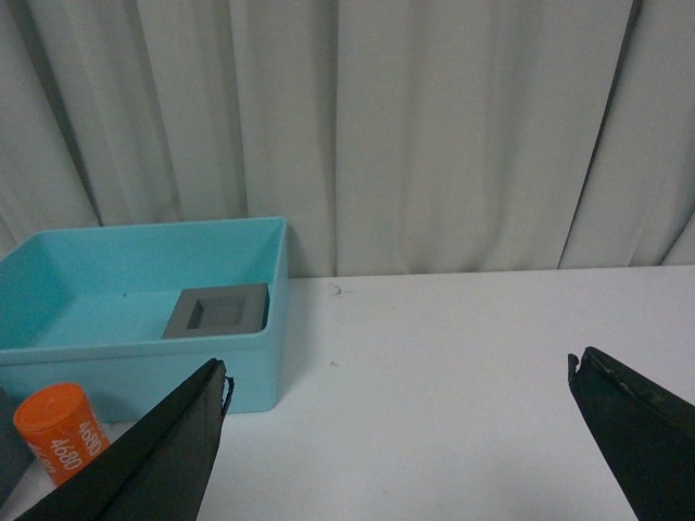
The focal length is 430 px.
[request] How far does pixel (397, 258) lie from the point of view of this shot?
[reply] 60.4 cm
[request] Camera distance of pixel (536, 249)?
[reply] 60.1 cm
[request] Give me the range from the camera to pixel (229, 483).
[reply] 35.3 cm
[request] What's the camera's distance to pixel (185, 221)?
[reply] 56.3 cm
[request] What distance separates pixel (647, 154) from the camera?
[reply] 50.9 cm
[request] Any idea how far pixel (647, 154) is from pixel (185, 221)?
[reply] 57.6 cm
